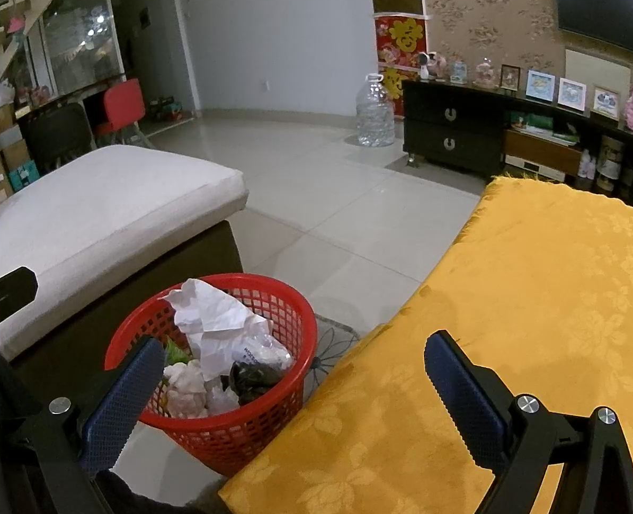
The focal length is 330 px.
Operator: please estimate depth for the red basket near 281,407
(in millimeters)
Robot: 240 millimeters
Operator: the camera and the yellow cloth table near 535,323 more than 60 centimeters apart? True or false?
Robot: False
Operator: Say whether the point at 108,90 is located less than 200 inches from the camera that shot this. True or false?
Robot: True
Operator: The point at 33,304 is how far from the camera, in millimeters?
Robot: 354 millimeters
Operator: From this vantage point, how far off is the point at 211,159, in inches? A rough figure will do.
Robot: 80 inches
